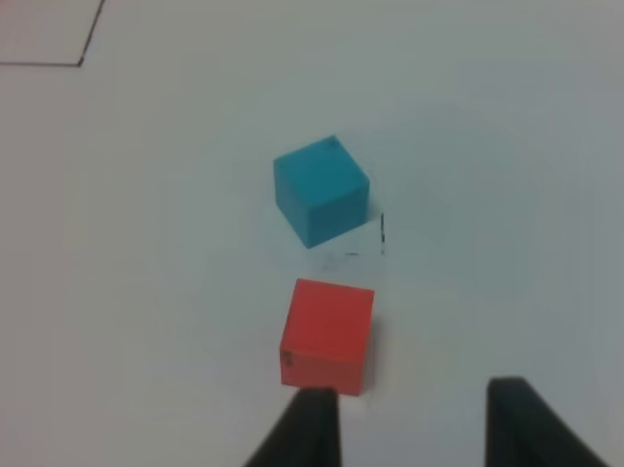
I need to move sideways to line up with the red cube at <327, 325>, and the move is twenty-two millimetres to the left.
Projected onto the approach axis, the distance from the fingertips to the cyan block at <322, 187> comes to two hundred ninety-five millimetres.
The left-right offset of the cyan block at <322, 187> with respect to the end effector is twenty-six millimetres to the left.
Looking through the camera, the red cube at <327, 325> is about three hundred sixty-four millimetres away.
